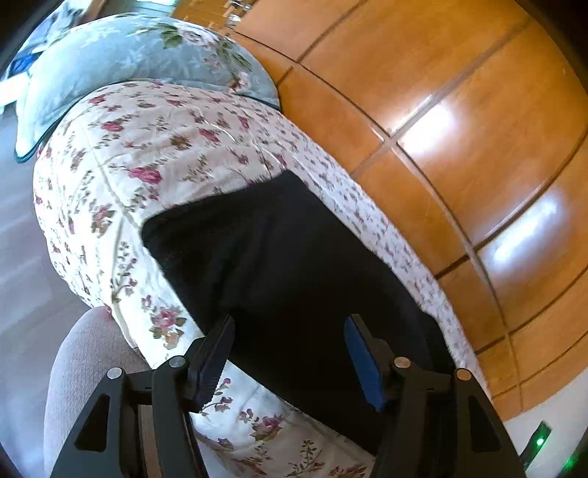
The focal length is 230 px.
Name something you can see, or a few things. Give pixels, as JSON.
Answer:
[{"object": "pillow", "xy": [121, 63]}]

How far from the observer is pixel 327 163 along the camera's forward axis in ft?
1.639

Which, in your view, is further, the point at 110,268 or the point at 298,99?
the point at 298,99

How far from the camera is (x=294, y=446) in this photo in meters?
0.120

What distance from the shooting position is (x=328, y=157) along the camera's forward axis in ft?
1.785

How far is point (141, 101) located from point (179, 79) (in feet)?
0.660

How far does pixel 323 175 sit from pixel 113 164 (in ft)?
1.236

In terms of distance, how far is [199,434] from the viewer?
117 millimetres

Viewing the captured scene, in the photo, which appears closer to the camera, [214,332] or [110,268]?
[214,332]

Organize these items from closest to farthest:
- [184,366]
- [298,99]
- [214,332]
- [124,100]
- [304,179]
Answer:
[184,366]
[214,332]
[124,100]
[304,179]
[298,99]

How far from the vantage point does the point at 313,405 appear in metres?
0.126

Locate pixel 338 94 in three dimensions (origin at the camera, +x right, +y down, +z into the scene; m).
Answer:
(0.143, -0.474, 0.532)

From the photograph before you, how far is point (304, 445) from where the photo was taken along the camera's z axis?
0.122 metres

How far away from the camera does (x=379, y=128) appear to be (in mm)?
524

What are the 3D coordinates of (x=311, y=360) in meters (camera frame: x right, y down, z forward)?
(0.014, 0.070, 0.138)

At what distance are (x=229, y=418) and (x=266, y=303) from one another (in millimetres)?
86

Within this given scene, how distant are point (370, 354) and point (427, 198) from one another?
24.09 inches

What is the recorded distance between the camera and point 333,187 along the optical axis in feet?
1.407
